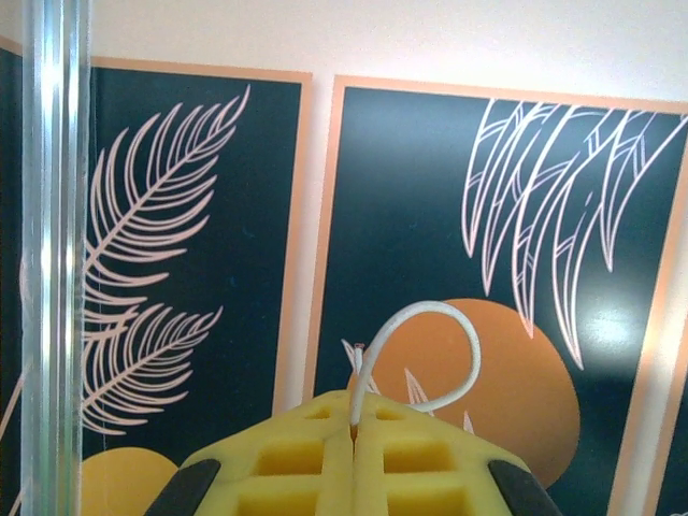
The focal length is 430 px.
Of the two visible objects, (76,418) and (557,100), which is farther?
(76,418)

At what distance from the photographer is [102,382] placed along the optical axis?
0.468 meters

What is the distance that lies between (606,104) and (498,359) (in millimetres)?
254

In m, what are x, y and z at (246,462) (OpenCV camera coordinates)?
(-0.015, 0.031, 0.064)

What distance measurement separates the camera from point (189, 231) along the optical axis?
43.5 cm

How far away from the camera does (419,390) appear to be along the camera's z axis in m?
0.428

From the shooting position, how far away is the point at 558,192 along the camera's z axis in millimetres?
390

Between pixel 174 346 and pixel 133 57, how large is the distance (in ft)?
0.974

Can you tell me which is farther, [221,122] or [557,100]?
[221,122]

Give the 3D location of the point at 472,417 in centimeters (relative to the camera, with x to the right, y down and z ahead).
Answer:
(13.1, 15.8, 42.5)

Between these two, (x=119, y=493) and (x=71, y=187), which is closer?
(x=71, y=187)

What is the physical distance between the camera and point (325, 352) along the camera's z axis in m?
0.436

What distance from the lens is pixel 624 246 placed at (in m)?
0.389

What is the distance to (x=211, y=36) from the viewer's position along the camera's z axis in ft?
1.338

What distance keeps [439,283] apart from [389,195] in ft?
0.321

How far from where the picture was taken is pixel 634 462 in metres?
0.411

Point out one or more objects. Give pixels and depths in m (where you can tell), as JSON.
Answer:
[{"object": "aluminium post", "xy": [52, 258], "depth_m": 0.425}, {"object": "cream-white cable", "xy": [429, 307]}]

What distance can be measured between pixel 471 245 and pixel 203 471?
375mm
